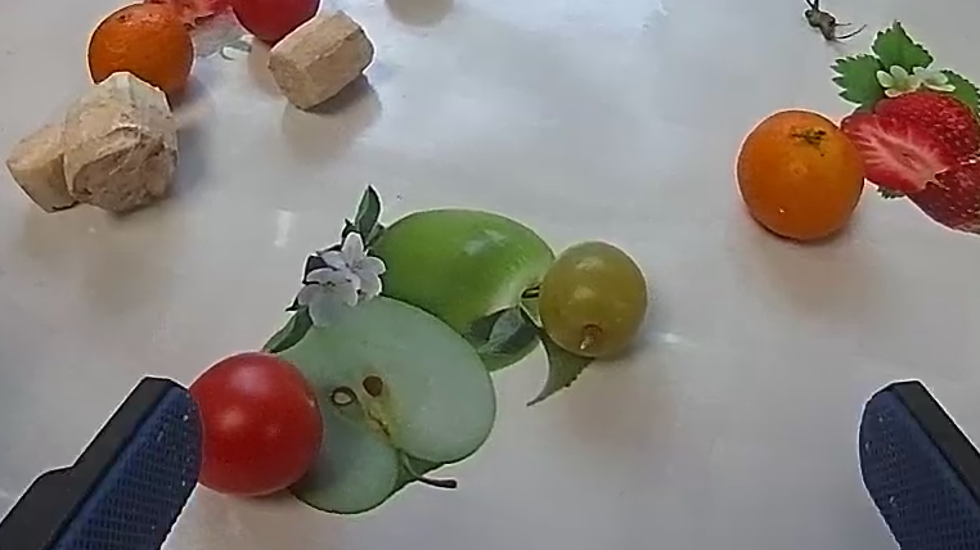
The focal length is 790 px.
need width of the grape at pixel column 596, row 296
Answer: 2.5 centimeters
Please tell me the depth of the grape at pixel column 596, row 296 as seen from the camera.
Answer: 17.7 centimeters
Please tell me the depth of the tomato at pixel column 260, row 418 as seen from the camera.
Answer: 14.9 centimeters
